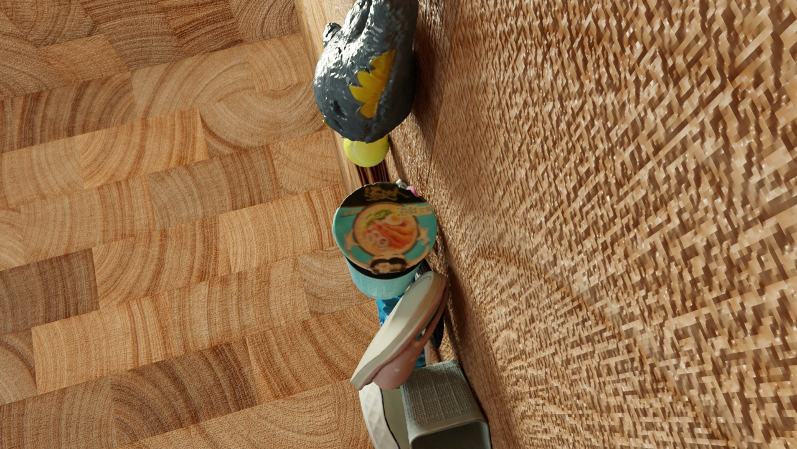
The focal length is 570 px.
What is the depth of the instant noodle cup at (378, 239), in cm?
65.6
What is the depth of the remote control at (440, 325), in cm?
74.0
